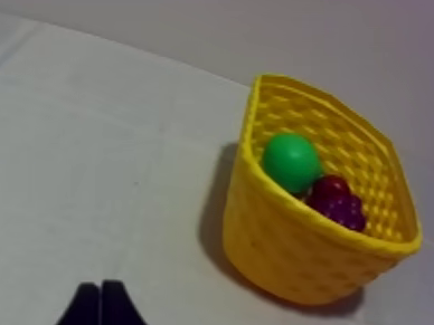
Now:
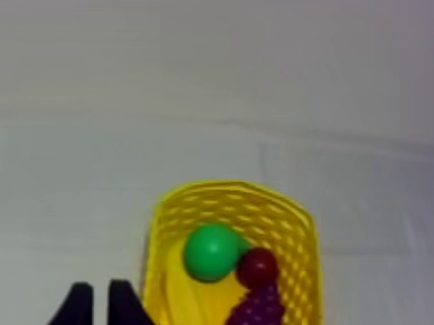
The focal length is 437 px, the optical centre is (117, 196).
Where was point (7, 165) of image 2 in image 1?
[88, 63]
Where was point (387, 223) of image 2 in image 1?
out of view
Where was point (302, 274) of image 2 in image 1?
[381, 196]
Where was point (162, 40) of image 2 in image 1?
[260, 2]
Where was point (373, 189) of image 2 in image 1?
[423, 196]
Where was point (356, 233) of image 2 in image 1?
hidden
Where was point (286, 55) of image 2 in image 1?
[361, 48]
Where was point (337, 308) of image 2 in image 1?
[400, 271]
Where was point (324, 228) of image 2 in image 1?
hidden
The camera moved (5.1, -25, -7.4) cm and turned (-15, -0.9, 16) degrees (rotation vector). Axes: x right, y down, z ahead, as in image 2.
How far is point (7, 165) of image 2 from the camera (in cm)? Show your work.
In image 1: (88, 63)
Lens distortion: too large to triangulate
Depth by eye ≈ 55.8 cm
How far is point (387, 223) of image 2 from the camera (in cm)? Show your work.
In image 1: out of view, so can't triangulate
Depth by eye ≈ 53.6 cm
